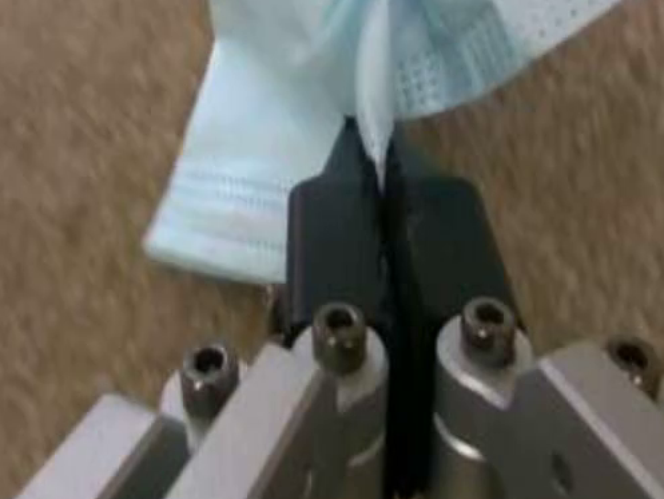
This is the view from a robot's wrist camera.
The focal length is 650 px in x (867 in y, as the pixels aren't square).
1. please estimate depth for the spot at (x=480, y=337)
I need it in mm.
91 millimeters
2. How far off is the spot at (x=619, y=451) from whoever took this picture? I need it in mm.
71 millimeters
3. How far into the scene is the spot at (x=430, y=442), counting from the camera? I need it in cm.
10.0 centimeters
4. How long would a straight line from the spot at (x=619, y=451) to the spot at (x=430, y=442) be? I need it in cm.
3.3 centimeters
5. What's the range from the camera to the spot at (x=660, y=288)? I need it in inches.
4.8 inches
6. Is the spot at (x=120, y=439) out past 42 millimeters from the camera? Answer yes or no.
yes
